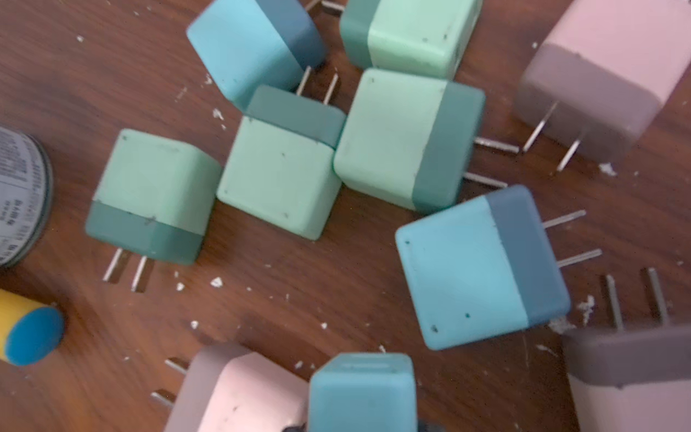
> If I drew a straight line from the spot at (623, 80) to the spot at (669, 307), how long would it be? [centimetres] Roughly is fine.
8 cm or so.
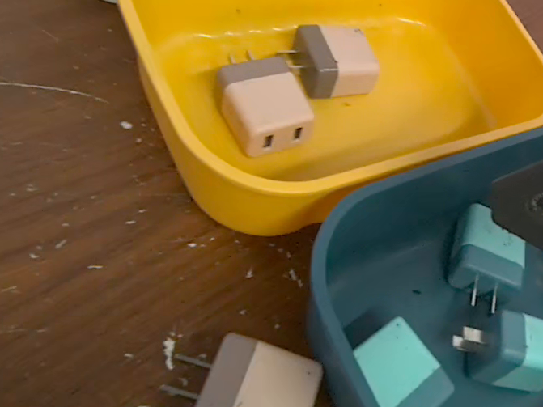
> If I drew a straight line from the spot at (121, 206) to the spot at (485, 248), how long would it be? [centimetres] Roughly is fine.
19 cm or so.
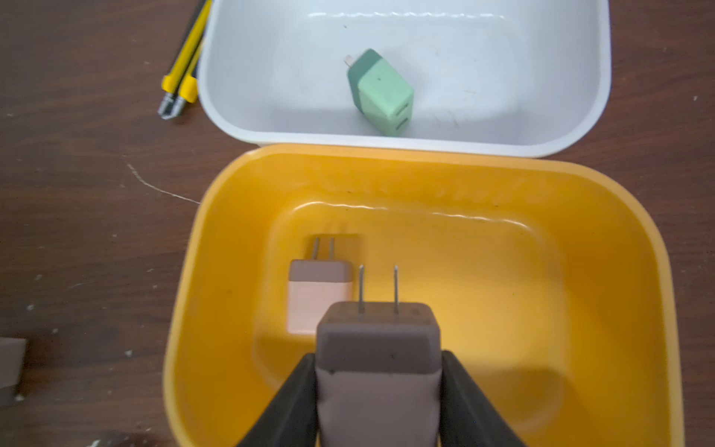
> If I drew a straight line from the spot at (295, 215) to the spot at (652, 419), how long would it be? [centimetres] Roughly is fine.
24 cm or so.
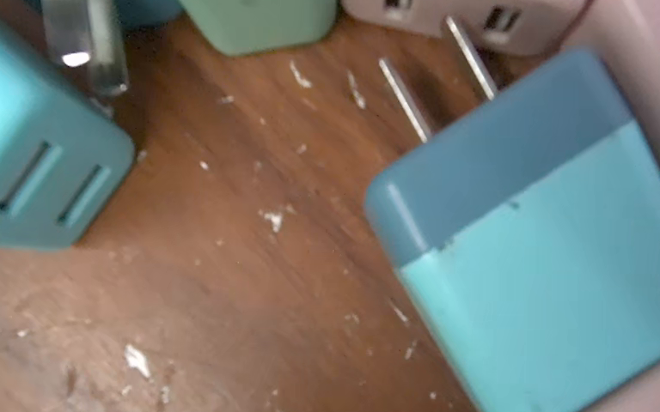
> If I drew a straight line from the spot at (402, 77) to the spot at (219, 9), how long would it be? [centimetres] Roughly is fine.
4 cm or so.
